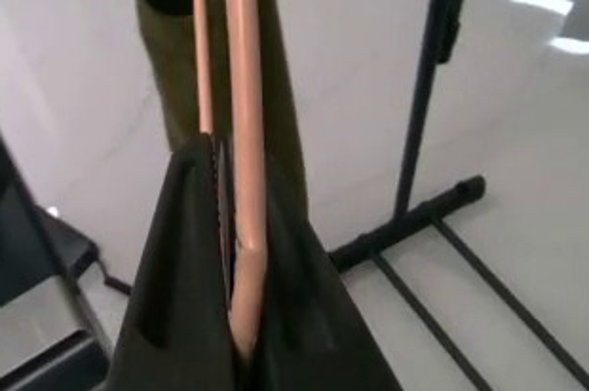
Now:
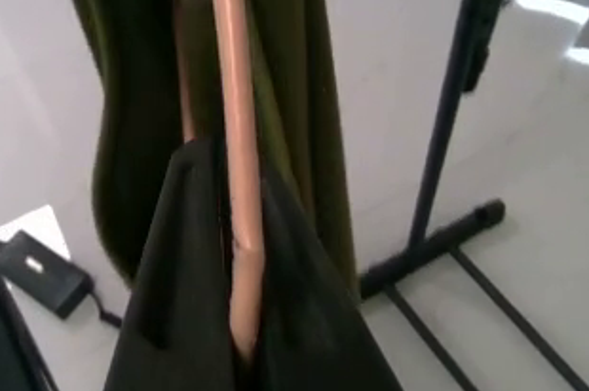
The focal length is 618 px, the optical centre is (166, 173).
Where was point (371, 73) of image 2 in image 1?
[364, 61]
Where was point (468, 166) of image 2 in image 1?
[451, 146]
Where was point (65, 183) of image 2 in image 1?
[69, 168]
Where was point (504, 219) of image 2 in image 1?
[485, 194]
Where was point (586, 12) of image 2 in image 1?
[569, 4]
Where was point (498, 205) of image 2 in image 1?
[479, 182]
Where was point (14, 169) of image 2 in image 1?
[25, 148]
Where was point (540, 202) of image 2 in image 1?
[520, 178]
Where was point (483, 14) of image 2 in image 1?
out of view
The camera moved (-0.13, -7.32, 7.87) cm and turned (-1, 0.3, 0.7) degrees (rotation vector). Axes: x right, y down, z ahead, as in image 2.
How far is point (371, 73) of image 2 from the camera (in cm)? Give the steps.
In image 1: (364, 61)
Lens distortion: small
Corrected for the turn = (364, 61) rotated by (1, -0.3, -0.7) degrees = (360, 48)
Shift in y = 48 − 73 = -25 px
Pixels from centre = 48 − 173 = -125 px
Depth = (focal length × move down − pixels from centre × move ahead) ÷ shift = (618 × (-7.32) − (-125) × 7.87) ÷ (-25) = (-4523.76 − (-983.75)) ÷ (-25) = -3540.01 ÷ (-25) = 141.6 cm
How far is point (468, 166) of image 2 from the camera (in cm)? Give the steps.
In image 1: (451, 146)
Lens distortion: small
Corrected for the turn = (451, 146) rotated by (1, -0.3, -0.7) degrees = (447, 132)
Shift in y = 132 − 166 = -34 px
Pixels from centre = 132 − 173 = -41 px
Depth = (focal length × move down − pixels from centre × move ahead) ÷ shift = (618 × (-7.32) − (-41) × 7.87) ÷ (-34) = (-4523.76 − (-322.67)) ÷ (-34) = -4201.09 ÷ (-34) = 123.6 cm
